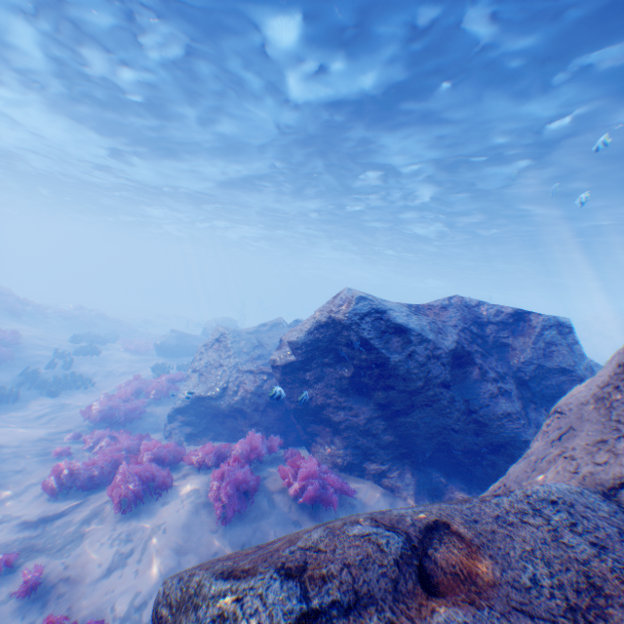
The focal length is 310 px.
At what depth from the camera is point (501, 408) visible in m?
5.64

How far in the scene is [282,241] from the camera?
4103cm

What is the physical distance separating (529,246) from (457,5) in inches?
936

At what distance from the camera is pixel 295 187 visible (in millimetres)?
21375

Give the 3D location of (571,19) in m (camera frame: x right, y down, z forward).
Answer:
(6.33, -7.11, 7.60)

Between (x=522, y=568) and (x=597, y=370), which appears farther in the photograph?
(x=597, y=370)

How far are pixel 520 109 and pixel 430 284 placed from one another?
5207cm

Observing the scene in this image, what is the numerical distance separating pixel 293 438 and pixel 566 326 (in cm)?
707

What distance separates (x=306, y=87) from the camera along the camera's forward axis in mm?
11391

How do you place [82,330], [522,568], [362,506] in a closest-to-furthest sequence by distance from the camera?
[522,568], [362,506], [82,330]

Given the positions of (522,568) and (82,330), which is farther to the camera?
(82,330)

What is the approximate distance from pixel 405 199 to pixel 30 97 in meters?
20.6

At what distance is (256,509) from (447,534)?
4149mm

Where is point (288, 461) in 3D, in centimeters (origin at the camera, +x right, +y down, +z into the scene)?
(-51, 317, 661)

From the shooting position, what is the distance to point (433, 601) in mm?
2283

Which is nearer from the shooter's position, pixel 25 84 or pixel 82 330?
pixel 25 84

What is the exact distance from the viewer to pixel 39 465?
8031 millimetres

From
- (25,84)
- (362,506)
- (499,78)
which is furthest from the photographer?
(25,84)

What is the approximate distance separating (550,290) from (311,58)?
165 feet

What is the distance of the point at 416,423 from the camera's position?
244 inches

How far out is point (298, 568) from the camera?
2.46 metres

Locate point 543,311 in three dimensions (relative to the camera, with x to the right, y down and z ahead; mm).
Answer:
(58169, -122, 78375)

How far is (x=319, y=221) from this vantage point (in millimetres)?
28938
